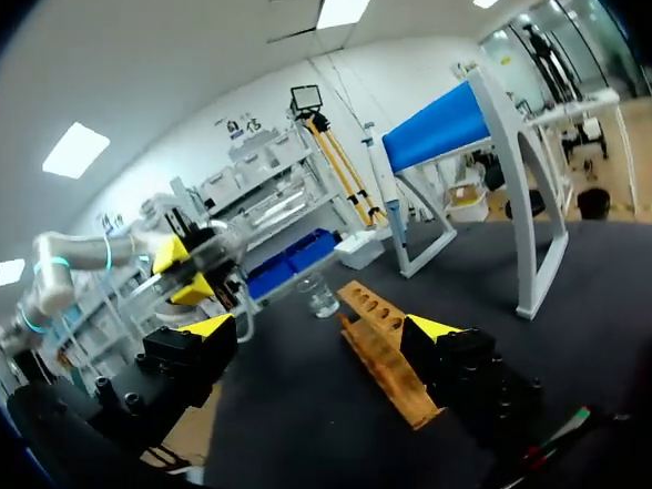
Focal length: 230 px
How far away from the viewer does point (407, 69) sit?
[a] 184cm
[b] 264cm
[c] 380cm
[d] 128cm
b
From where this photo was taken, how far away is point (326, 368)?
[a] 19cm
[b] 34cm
b
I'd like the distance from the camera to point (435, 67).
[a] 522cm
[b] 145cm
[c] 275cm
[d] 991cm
c
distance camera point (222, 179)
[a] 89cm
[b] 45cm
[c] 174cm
c
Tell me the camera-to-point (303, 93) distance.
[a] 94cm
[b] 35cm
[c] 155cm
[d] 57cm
c
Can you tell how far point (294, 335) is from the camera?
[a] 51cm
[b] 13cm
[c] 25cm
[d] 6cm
a
